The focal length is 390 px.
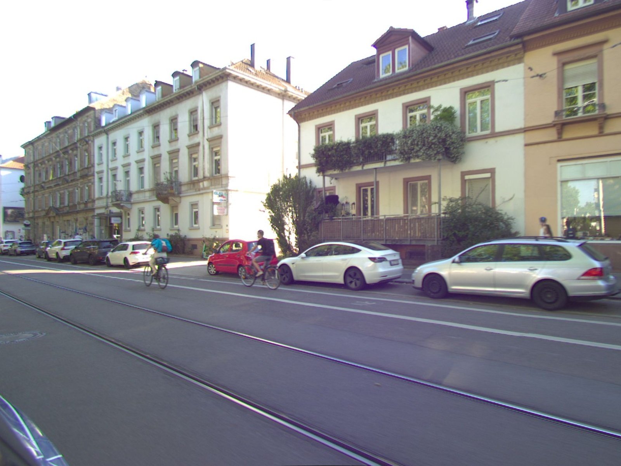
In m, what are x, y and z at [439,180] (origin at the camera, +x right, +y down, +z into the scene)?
(5.50, -2.14, 16.16)

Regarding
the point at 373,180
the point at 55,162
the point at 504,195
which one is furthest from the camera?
the point at 55,162

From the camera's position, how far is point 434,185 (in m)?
16.3

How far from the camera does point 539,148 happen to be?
13.6 meters

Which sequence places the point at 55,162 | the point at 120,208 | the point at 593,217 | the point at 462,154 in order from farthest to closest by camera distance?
the point at 55,162
the point at 120,208
the point at 462,154
the point at 593,217

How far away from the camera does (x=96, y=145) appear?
41954mm

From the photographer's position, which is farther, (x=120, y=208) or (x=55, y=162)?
(x=55, y=162)

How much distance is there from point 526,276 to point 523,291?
0.33 meters

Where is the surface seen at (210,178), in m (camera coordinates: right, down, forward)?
(-6.95, -3.75, 27.54)

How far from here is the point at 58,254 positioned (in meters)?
28.7

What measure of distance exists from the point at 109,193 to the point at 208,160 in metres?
17.8

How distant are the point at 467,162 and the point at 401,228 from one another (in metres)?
3.71

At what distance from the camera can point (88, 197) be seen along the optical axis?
43.5 metres

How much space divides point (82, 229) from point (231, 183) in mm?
27374

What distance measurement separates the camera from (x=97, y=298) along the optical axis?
1017 cm

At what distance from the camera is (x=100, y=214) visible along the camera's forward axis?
134 feet

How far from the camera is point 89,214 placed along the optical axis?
43.0 meters

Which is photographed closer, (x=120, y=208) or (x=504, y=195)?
(x=504, y=195)

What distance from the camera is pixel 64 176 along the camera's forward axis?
49.1 m

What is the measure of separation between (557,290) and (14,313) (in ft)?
36.8

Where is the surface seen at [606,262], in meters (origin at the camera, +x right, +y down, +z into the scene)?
(5.83, 0.57, 7.34)

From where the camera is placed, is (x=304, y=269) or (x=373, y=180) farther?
(x=373, y=180)

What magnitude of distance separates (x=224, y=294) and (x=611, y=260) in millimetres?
9307
